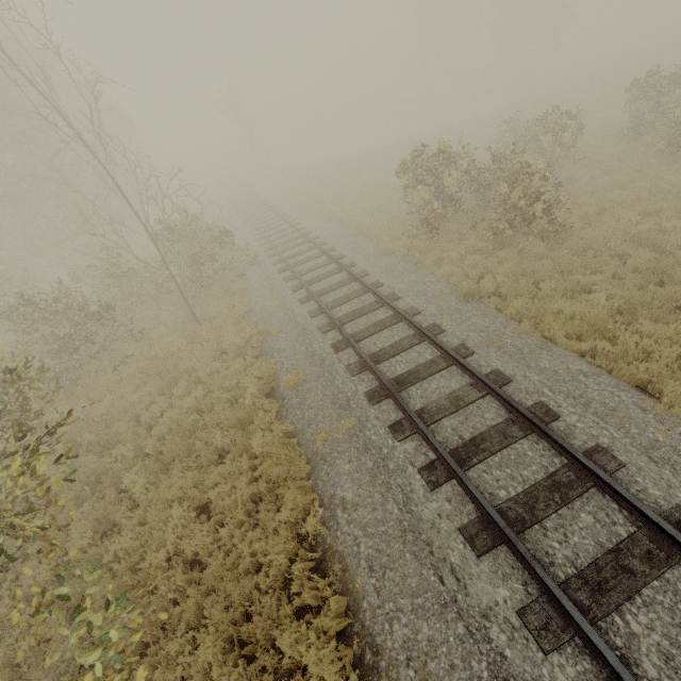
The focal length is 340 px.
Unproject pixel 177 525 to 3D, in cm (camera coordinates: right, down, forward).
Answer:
(-319, 361, 666)

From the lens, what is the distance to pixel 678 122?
484 inches

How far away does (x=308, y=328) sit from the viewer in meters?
9.85

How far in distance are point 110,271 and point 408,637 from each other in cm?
1534

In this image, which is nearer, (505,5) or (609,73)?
(609,73)

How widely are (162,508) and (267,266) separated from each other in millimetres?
10049

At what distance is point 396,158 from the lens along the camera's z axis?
84.9 ft

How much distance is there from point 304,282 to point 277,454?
265 inches

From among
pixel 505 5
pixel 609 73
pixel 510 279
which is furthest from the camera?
pixel 505 5

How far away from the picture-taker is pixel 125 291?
567 inches

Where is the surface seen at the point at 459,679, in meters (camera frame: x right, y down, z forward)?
(1.30, 3.70, 3.72)

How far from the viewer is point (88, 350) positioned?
34.3 ft

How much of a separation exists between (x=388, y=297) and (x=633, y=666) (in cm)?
802

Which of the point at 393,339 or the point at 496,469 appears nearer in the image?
the point at 496,469

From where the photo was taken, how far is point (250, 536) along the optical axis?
5949mm

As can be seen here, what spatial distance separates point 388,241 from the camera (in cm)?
1396

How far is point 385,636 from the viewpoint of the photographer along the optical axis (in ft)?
13.8

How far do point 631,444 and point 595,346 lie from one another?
270 centimetres

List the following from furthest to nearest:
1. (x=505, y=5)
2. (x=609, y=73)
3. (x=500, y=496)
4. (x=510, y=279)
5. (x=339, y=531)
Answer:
(x=505, y=5) → (x=609, y=73) → (x=510, y=279) → (x=339, y=531) → (x=500, y=496)

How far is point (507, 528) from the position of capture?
438 cm

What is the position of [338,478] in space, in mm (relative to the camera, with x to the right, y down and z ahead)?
(-28, 2430, 6004)

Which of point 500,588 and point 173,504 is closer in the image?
point 500,588
